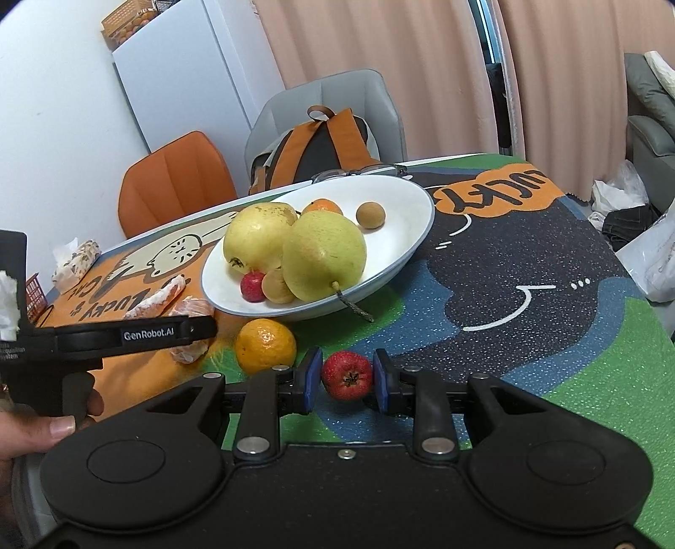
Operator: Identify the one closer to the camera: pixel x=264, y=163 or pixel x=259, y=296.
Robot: pixel x=259, y=296
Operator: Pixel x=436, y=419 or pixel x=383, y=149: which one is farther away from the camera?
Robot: pixel x=383, y=149
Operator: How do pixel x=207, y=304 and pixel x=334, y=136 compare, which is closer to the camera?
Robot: pixel x=207, y=304
